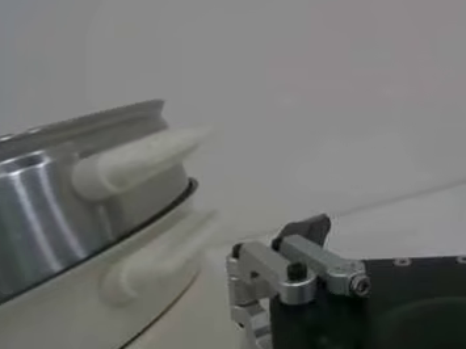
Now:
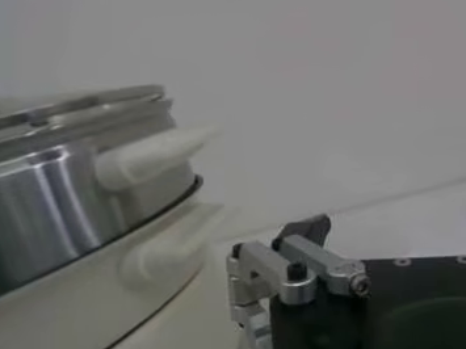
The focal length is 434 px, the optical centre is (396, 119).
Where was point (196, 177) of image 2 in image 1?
[190, 180]
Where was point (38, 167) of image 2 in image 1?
[16, 174]
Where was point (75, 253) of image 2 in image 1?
[58, 267]
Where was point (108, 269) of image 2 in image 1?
[93, 282]
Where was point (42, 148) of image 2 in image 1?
[20, 154]
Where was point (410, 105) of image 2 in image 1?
[418, 102]
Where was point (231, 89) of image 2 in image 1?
[235, 89]
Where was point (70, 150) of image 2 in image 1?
[51, 155]
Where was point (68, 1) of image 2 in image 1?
[70, 3]
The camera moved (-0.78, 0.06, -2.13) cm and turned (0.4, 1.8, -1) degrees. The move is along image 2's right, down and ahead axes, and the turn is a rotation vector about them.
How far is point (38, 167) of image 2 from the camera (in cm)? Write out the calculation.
Same point in image 1: (16, 174)
Lens distortion: too large to triangulate
Depth ≈ 24.2 cm
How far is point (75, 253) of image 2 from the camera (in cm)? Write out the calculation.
Same point in image 1: (58, 267)
Lens distortion: too large to triangulate
Depth ≈ 25.0 cm
